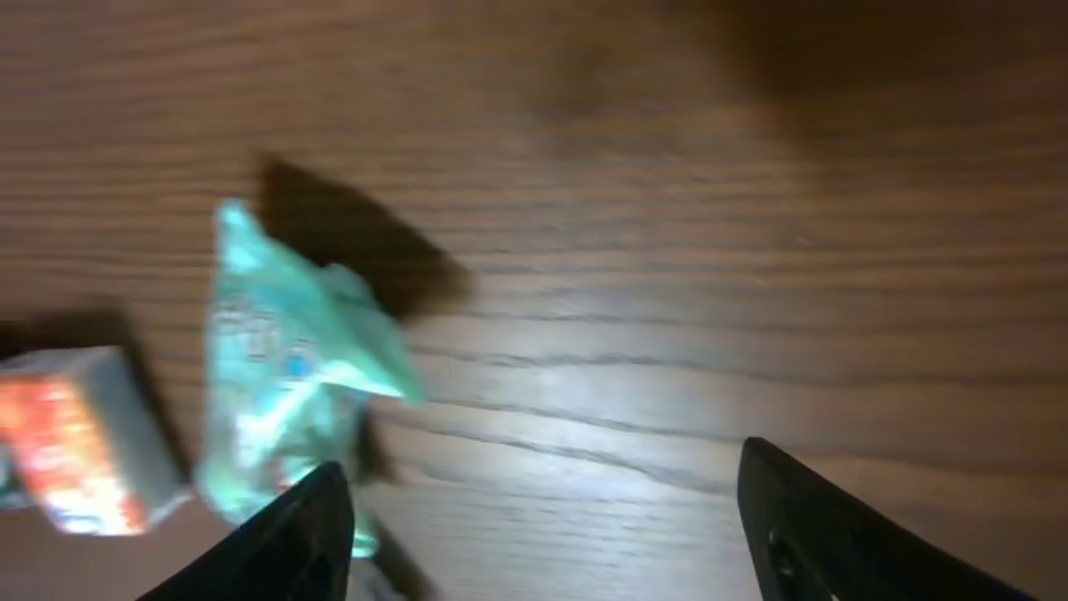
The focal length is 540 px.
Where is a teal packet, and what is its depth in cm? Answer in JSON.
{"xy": [286, 376], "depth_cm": 15.0}
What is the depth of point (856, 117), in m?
0.139
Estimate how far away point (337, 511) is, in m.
0.080
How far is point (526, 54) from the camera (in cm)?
15.0
